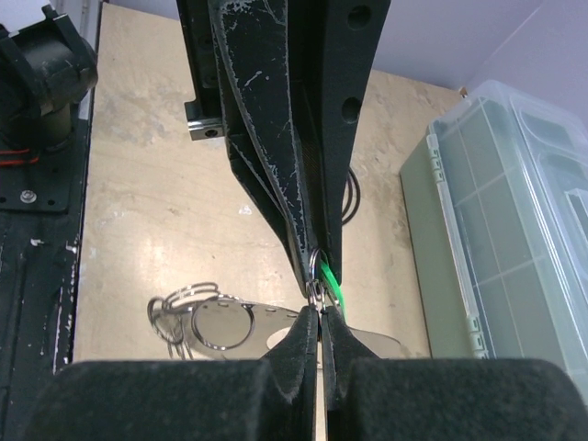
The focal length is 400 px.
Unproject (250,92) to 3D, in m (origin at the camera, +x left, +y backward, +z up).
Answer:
(0.014, -0.128, 0.040)

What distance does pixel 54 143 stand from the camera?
44.8 cm

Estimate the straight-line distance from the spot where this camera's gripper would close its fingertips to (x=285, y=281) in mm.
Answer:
350

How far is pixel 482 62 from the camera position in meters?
0.850

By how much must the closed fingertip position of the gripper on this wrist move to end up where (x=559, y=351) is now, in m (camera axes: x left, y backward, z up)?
(-0.236, -0.200, -0.094)

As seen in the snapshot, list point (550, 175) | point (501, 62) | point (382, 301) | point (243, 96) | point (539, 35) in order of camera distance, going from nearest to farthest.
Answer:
1. point (243, 96)
2. point (550, 175)
3. point (382, 301)
4. point (539, 35)
5. point (501, 62)

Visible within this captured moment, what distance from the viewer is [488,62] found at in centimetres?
84.5

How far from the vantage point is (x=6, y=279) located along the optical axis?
388 millimetres

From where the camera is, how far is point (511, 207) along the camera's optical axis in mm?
427

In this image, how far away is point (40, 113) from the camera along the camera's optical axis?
14.39 inches

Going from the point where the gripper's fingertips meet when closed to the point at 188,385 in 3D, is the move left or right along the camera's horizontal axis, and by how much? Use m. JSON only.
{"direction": "left", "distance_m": 0.019}

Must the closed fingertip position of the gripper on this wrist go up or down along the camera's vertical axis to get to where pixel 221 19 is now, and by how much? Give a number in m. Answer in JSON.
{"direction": "up", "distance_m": 0.083}

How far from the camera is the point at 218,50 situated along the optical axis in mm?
123

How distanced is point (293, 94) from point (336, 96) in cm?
2.1

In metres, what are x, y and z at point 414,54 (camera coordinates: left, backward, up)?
(-0.248, -0.801, 0.340)

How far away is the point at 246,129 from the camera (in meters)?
0.150

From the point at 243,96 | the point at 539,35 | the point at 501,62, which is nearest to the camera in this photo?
the point at 243,96

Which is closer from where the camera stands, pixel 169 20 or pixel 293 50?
pixel 293 50

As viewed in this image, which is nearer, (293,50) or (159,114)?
(293,50)

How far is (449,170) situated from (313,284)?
1.393 ft

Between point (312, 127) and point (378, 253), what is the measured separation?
17.35 inches

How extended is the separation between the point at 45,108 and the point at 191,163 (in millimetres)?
183

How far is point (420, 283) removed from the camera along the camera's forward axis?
55.9 cm

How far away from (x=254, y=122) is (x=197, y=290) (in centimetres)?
34.7

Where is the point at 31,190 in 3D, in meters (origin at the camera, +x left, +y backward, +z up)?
(0.267, -0.428, 0.030)

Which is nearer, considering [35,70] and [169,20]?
[35,70]

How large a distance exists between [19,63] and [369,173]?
459 mm
